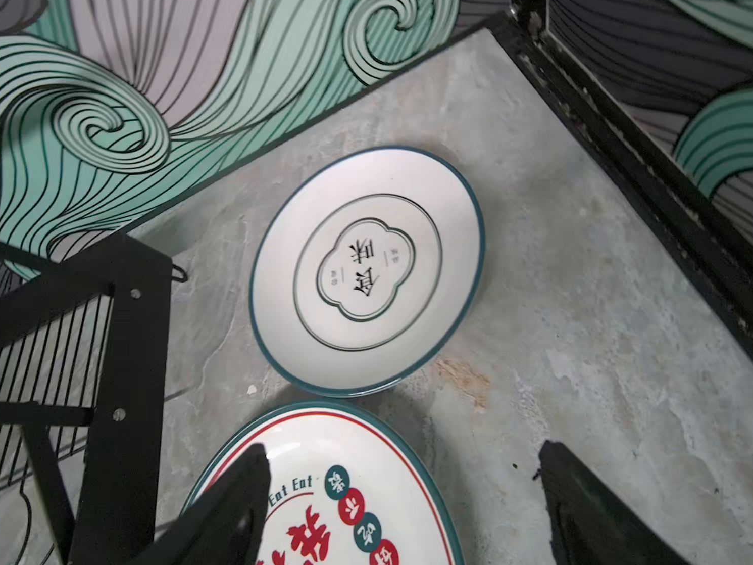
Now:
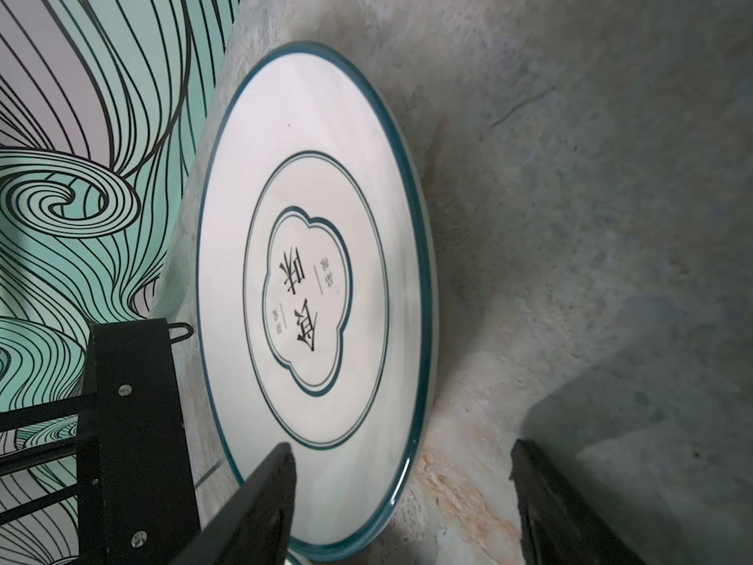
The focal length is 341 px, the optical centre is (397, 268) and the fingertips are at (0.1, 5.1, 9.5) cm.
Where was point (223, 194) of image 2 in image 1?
[315, 193]
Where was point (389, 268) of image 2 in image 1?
[445, 263]
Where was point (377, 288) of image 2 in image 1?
[431, 271]
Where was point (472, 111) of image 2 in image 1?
[503, 212]
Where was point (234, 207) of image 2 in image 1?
[318, 203]
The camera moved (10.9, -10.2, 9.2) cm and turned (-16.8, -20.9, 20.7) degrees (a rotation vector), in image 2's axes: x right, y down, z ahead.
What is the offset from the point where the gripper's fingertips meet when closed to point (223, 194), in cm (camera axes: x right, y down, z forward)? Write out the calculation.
In image 1: (315, 193)
Lens distortion: small
With the camera's turn undone = (315, 193) rotated by (16.8, 20.9, -20.7) degrees = (396, 99)
Disparity in x = 396 - 223 = 173 px
Pixels from centre = 396 - 397 = -1 px
Depth = (focal length · move right - pixels from centre · move ahead) / disparity = (341 · 10.9 - (-1) · 9.2) / 173 = (3716.9 - (-9.2)) / 173 = 3726.1 / 173 = 21.5 cm
Right of the camera ≈ -11.0 cm
Down from the camera ≈ -4.4 cm
From the fingertips = (right, down, depth) - fingertips = (-11.0, -4.4, 21.5) - (0.1, 5.1, 9.5) = (-11.1, -9.5, 12.0) cm
Would closing now pinch that exact spot? no
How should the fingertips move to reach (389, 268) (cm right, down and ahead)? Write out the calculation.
In image 1: (445, 263)
Lens distortion: small
With the camera's turn undone = (445, 263) rotated by (16.8, 20.9, -20.7) degrees = (564, 107)
Disparity in x = 564 - 389 = 175 px
Pixels from centre = 564 - 397 = 167 px
Depth = (focal length · move right - pixels from centre · move ahead) / disparity = (341 · 10.9 - 167 · 9.2) / 175 = (3716.9 - 1536.4) / 175 = 2180.5 / 175 = 12.5 cm
Right of the camera = (x - centre x) · depth / focal length = (389 - 397) · 12.5 / 341 = -0.3 cm
Down from the camera = (y - centre y) · depth / focal length = (268 - 268) · 12.5 / 341 = 0.0 cm
From the fingertips = (right, down, depth) - fingertips = (-0.3, 0.0, 12.5) - (0.1, 5.1, 9.5) = (-0.4, -5.1, 3.0) cm
Would closing now pinch that exact spot? no
